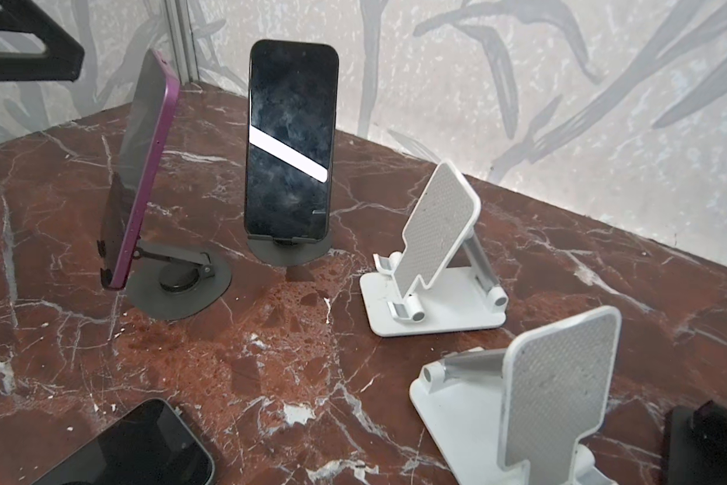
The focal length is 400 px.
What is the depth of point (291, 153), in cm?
32.5
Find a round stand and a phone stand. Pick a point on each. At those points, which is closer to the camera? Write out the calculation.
Round stand: at (276, 253), depth ≈ 37.4 cm
Phone stand: at (412, 297), depth ≈ 29.5 cm
Comparison: 29.5 < 37.4
Answer: phone stand
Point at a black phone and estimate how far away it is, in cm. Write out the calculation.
Pixel: (291, 87)
Edges: (248, 138), (333, 143)
Size in the image = √((333 - 248)² + (143 - 138)²) = 85 px
Physical size ≈ 7.0 cm
Depth = focal length × physical size / size in the image = 400 × 7.0 / 85 = 32.9 cm
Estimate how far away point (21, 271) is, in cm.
34.6
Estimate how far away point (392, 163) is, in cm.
51.1
